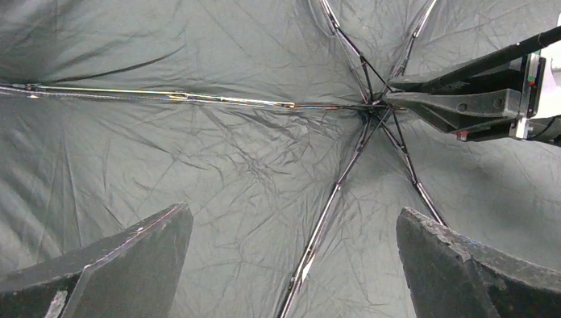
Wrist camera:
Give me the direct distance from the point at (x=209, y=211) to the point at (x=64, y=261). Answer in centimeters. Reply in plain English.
Going straight from the point at (x=209, y=211) to the point at (x=64, y=261) covers 27.8 cm.
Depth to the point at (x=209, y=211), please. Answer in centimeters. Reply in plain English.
The point at (x=209, y=211) is at a depth of 36.2 cm.
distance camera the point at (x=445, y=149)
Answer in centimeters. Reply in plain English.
The distance between the lens and the point at (x=445, y=149) is 45.4 cm.
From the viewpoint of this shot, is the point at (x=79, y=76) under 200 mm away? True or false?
false
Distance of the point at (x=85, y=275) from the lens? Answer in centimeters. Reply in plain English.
Along the camera's viewing axis, the point at (x=85, y=275) is 7.7 cm out.
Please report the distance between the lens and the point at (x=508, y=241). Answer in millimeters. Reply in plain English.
In this image, the depth of the point at (x=508, y=241) is roughly 463 mm.
